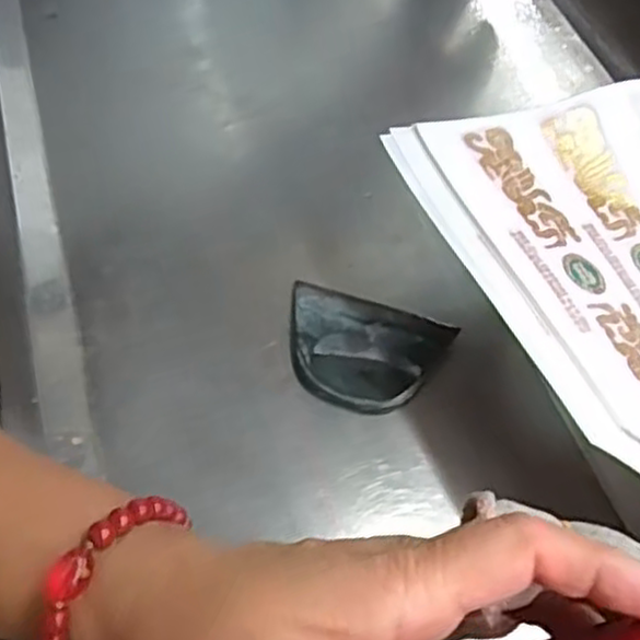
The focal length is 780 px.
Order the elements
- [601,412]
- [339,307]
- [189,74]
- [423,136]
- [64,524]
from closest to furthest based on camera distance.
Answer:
[64,524] → [601,412] → [423,136] → [339,307] → [189,74]

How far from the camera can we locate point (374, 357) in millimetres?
380

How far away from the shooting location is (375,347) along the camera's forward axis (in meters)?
0.384

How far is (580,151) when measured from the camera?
39.0 cm

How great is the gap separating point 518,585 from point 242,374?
19.1 cm

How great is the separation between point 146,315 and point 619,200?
242mm

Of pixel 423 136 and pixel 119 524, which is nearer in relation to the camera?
pixel 119 524

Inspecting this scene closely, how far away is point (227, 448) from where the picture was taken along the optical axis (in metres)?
0.357

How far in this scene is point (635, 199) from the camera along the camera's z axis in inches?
15.21

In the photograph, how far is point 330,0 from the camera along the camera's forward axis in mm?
542

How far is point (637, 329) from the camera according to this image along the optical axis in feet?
1.110

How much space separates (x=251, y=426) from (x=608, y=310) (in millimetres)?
166

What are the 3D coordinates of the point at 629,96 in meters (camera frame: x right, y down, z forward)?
(0.162, -0.117, 0.403)

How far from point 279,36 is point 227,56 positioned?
0.042m

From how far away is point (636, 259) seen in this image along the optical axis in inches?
14.57

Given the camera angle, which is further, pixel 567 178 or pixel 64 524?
pixel 567 178

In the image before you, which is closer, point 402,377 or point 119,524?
point 119,524

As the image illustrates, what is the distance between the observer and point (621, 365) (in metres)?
0.319

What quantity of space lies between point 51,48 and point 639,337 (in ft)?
1.340

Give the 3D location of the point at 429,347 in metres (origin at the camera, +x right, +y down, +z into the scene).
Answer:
(0.054, 0.013, 0.390)

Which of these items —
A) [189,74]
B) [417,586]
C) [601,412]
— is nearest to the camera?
[417,586]

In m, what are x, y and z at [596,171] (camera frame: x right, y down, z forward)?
(0.139, -0.075, 0.388)

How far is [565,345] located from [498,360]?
0.914 feet
